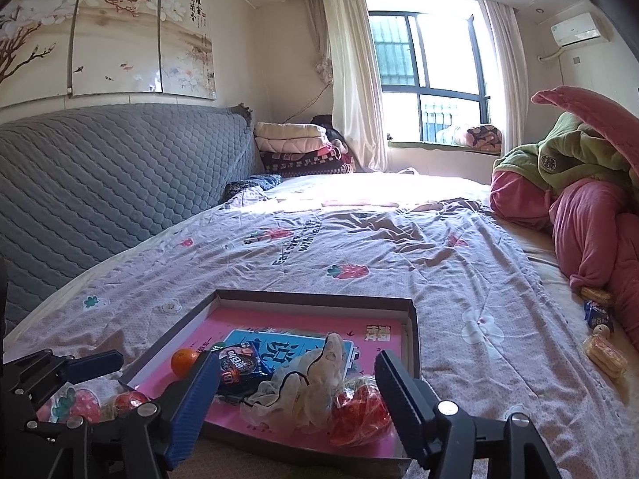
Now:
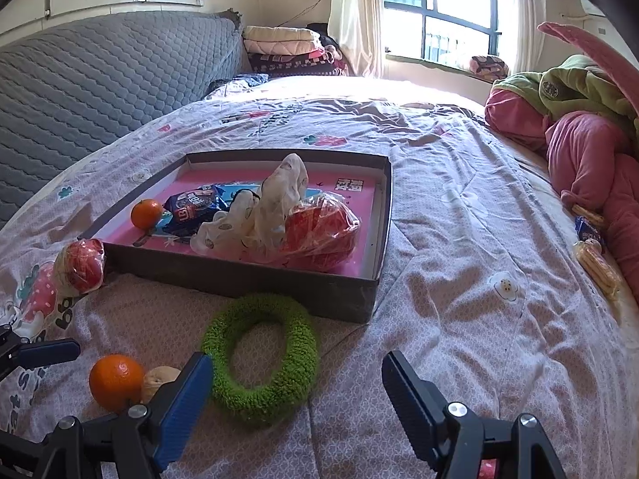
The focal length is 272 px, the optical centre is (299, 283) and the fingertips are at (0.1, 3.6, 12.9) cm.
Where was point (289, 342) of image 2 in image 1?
out of view
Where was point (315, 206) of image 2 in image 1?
[360, 400]
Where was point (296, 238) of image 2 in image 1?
[345, 430]
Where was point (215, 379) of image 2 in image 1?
out of view
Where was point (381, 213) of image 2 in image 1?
[409, 362]
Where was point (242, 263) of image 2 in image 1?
[297, 447]
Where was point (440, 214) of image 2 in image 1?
[462, 353]
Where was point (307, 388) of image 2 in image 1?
out of view
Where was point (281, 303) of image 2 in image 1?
[331, 477]
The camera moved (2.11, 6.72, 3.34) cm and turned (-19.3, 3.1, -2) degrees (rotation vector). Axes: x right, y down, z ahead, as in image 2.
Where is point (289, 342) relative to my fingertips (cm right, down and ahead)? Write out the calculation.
Same point in image 1: out of view, so can't triangulate
Depth by eye: about 13.7 cm
Right of the camera = (x - centre x) * depth / focal length = (289 - 299) * 13.7 / 272 = -0.5 cm
Down from the camera = (y - centre y) * depth / focal length = (342 - 283) * 13.7 / 272 = 3.0 cm
Offset = (right, down, depth) - fingertips = (-0.5, 3.0, 13.7) - (0.1, 3.6, 12.9) = (-0.6, -0.6, 0.8) cm
Between the fingers? maybe
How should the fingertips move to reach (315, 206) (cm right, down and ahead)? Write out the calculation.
Same point in image 1: (360, 400)
Lens distortion: too large to triangulate
Depth by eye: about 16.3 cm
Right of the camera = (x - centre x) * depth / focal length = (315 - 299) * 16.3 / 272 = 1.0 cm
Down from the camera = (y - centre y) * depth / focal length = (206 - 283) * 16.3 / 272 = -4.6 cm
Offset = (right, down, depth) - fingertips = (1.0, -4.6, 16.3) - (0.1, 3.6, 12.9) = (0.9, -8.2, 3.4) cm
Between the fingers? no
